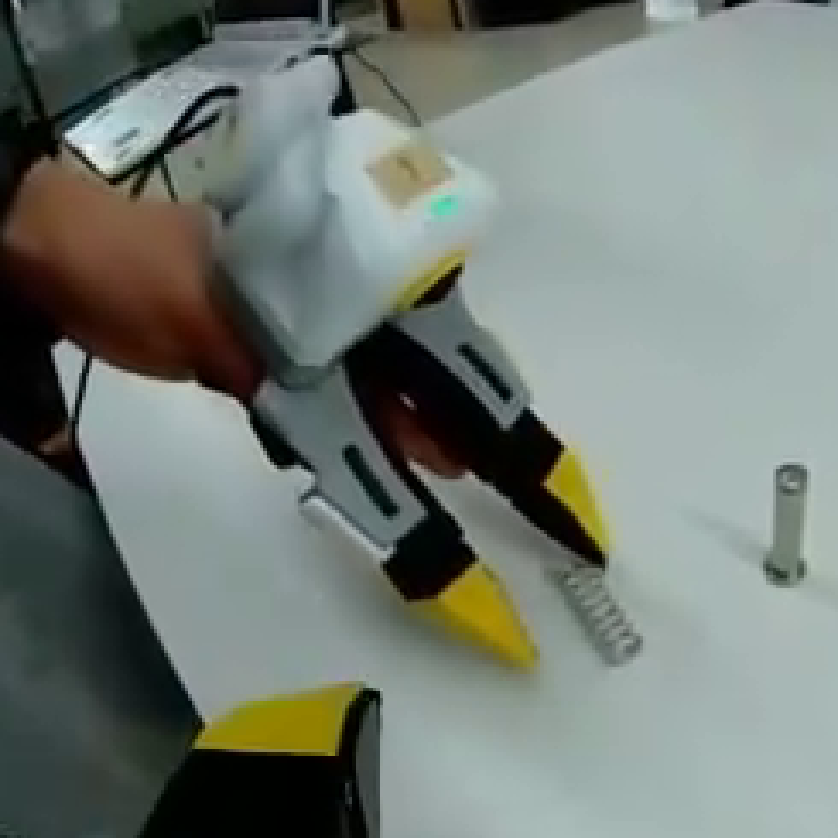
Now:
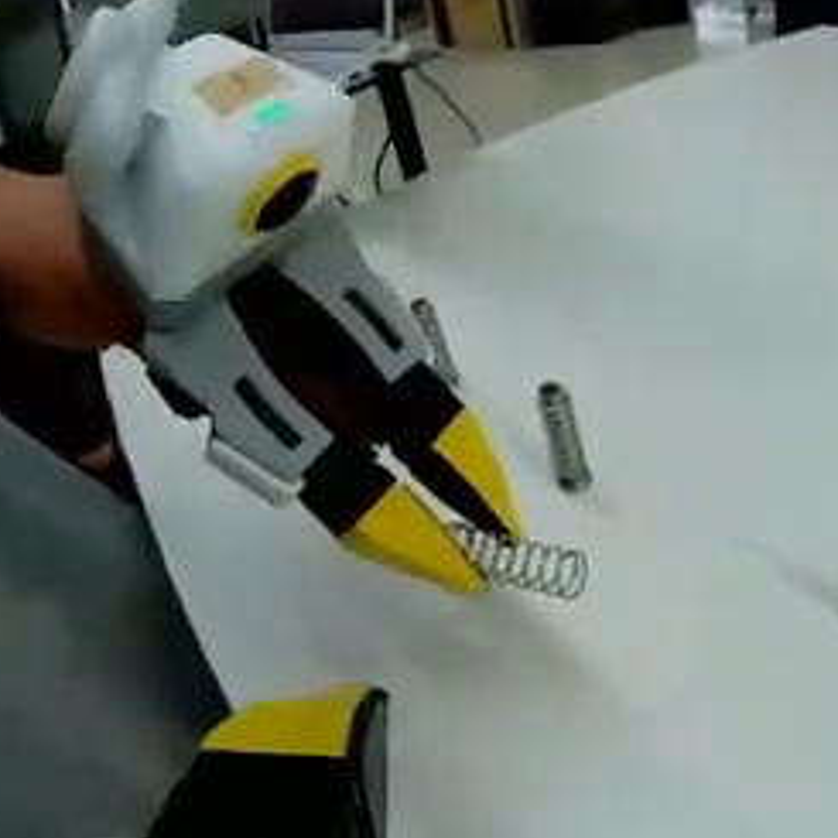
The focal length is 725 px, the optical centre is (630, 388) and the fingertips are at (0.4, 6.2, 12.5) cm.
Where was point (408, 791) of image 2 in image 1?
[398, 788]
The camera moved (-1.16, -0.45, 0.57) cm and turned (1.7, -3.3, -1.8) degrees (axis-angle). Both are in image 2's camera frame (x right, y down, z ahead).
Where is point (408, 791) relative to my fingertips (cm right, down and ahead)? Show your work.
In image 1: (398, 788)
Lens distortion: too large to triangulate
Depth by eye ≈ 23.1 cm
Right of the camera ≈ -8.2 cm
Down from the camera ≈ 15.0 cm
From the fingertips = (right, down, depth) - fingertips = (-8.2, 15.0, 23.1) - (0.4, 6.2, 12.5) = (-8.6, 8.8, 10.6) cm
Would closing now pinch that exact spot? no
